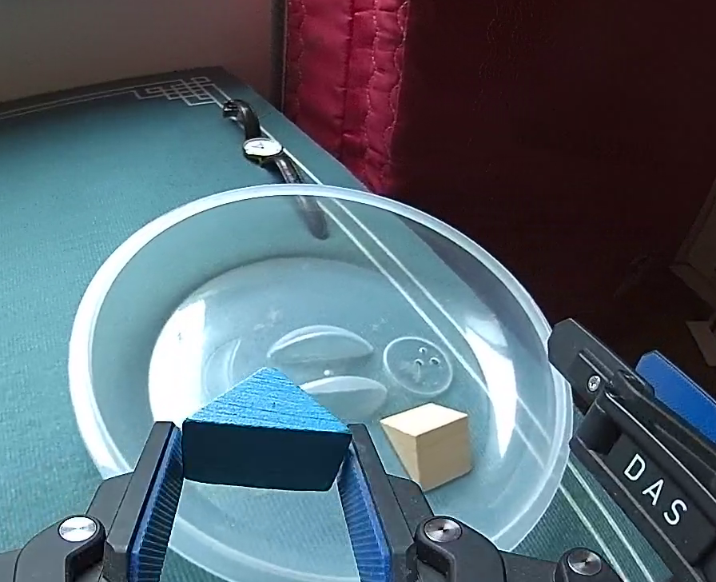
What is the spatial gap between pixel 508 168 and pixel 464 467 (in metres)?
0.30

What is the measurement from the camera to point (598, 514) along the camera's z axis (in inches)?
8.24

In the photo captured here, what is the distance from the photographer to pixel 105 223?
10.93 inches

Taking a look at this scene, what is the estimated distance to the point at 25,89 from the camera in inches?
15.02

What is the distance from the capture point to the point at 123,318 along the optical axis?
20.5cm

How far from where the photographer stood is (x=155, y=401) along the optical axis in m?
0.20

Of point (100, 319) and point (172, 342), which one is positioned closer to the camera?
point (100, 319)

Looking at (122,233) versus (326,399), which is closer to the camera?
(326,399)

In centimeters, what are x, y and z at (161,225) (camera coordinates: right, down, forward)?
(-9.9, -3.5, 23.6)

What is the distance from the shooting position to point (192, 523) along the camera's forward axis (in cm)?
13.7

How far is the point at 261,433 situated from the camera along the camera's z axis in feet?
0.33

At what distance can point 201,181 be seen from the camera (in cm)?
33.1

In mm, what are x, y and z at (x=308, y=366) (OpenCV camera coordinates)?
(-23, 36, 233)

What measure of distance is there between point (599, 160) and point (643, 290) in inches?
41.02

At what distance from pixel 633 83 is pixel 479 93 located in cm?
27.0

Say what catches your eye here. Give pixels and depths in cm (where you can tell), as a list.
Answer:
- tan wooden cube (427, 444): 19.9 cm
- red curtain (415, 5): 29.5 cm
- clear plastic bowl (111, 292)
- wristwatch (264, 145): 37.1 cm
- blue triangular block (266, 429): 10.1 cm

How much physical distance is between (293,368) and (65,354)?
0.11 meters

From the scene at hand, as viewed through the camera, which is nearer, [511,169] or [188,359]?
[188,359]
